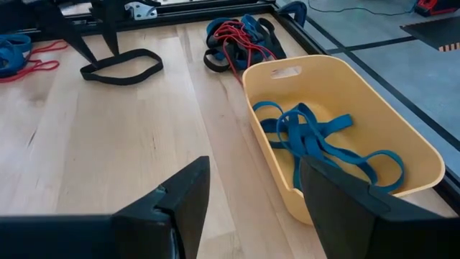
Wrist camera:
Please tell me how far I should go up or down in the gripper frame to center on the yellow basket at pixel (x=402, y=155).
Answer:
2.2in down
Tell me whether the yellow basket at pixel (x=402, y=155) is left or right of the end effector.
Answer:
Right
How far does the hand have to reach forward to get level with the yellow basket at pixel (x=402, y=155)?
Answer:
About 4.8in
